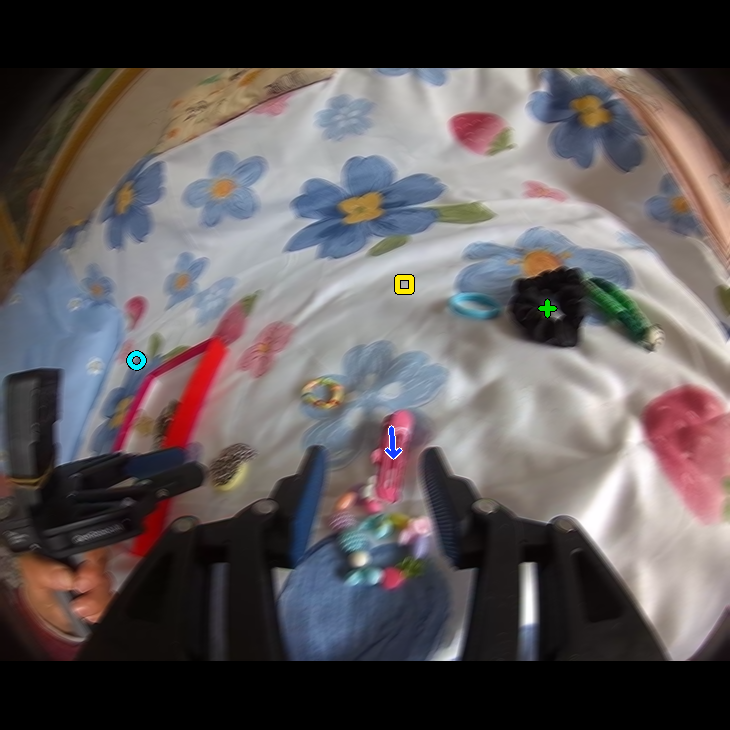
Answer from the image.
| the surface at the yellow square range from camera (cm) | 26 |
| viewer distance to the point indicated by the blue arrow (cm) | 16 |
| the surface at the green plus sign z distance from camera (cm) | 18 |
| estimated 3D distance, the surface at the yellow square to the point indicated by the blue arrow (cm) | 17 |
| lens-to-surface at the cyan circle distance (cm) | 49 |
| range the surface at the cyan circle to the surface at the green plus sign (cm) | 75 |
